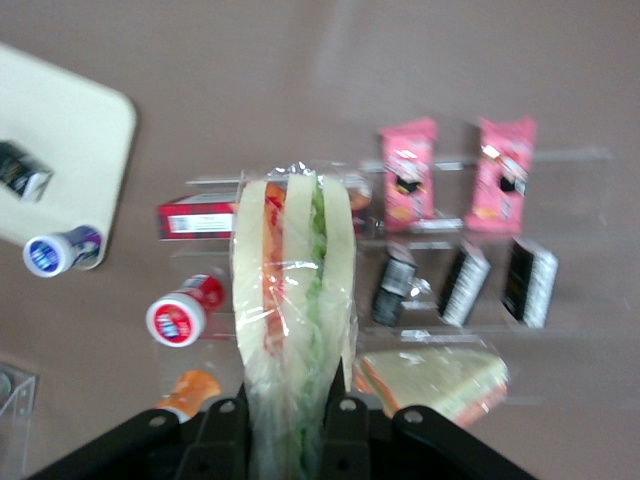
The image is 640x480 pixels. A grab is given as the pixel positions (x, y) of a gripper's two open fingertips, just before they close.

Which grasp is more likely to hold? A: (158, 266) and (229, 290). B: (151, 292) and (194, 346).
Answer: B

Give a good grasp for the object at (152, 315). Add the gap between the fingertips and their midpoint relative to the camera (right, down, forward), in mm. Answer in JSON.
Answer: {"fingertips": [[161, 285], [210, 337]], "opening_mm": 78, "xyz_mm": [-153, 79, 425]}

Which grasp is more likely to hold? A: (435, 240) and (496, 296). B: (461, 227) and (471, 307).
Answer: A

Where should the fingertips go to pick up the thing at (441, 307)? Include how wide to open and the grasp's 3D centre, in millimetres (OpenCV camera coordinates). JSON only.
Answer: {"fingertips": [[434, 273], [485, 289]], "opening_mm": 56, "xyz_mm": [143, 43, 405]}

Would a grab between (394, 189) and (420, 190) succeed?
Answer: No

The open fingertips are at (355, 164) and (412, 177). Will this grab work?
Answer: No

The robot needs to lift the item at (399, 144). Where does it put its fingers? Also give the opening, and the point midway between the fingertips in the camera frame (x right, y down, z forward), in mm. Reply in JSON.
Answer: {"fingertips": [[377, 177], [435, 174]], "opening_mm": 69, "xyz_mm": [98, -78, 461]}

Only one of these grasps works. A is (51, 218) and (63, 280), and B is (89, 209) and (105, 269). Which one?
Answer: A

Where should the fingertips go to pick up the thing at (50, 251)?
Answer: [[49, 226], [73, 275]]

